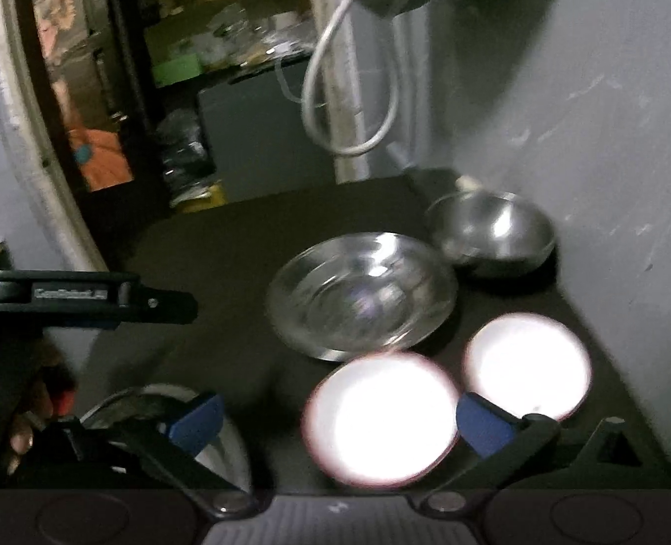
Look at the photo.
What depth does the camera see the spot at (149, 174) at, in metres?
approx. 1.418 m
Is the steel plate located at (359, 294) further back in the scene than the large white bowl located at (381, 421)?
yes
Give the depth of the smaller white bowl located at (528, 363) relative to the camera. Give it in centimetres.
approx. 21.0 cm
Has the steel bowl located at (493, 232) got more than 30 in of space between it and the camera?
no
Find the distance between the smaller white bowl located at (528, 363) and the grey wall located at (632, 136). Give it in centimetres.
approx. 17.7 cm
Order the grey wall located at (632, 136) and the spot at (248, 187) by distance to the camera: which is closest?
the grey wall located at (632, 136)
